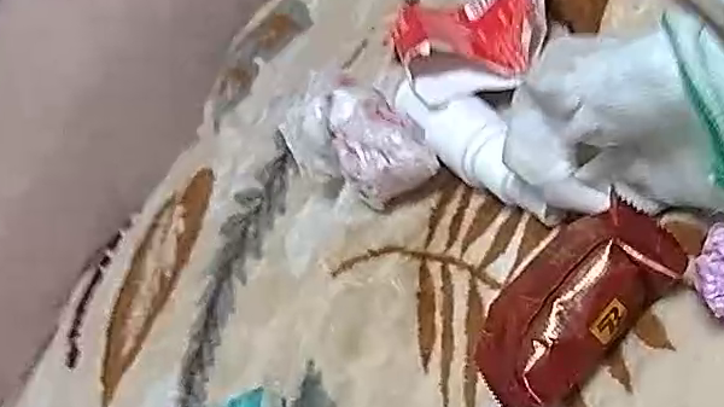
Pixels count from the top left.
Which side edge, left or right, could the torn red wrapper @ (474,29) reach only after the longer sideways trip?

Left.

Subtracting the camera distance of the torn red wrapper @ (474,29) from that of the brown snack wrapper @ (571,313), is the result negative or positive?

Negative.

